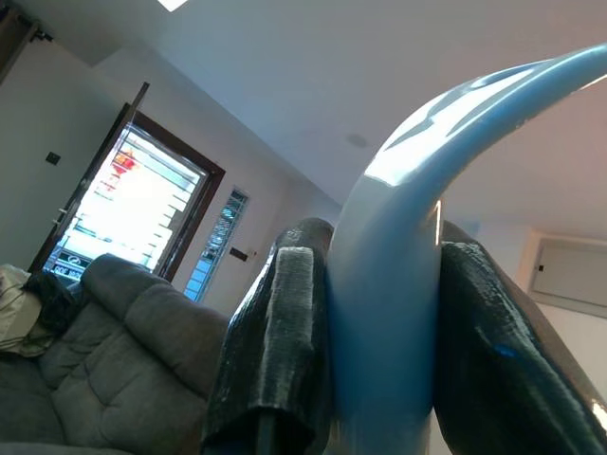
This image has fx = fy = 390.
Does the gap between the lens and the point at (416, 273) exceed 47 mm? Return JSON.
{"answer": true}

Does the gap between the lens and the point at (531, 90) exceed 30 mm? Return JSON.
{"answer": true}

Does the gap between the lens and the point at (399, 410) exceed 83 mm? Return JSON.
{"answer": false}

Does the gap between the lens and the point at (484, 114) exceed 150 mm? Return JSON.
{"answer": false}

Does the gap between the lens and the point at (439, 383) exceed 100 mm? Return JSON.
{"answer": false}

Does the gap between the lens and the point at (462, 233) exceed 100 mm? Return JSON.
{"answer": false}

